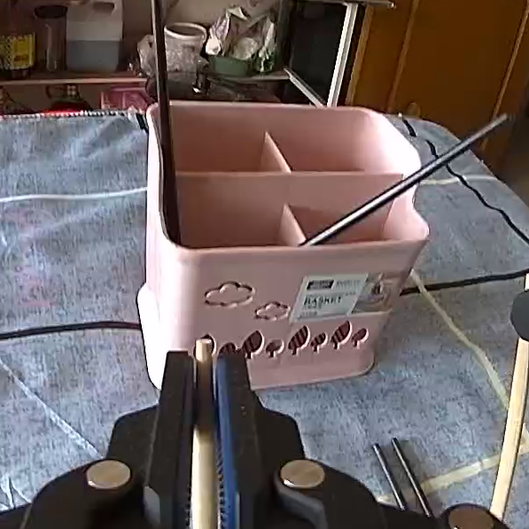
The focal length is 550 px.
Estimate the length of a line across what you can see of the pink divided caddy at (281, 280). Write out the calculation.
Physical size: about 17.1 cm
Edge pixels: (278, 385), (288, 105)
Size in pixels = sqrt((288 - 278)^2 + (385 - 105)^2) = 280 px
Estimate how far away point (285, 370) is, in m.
0.323
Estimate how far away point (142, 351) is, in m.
0.337
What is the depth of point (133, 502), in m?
0.076
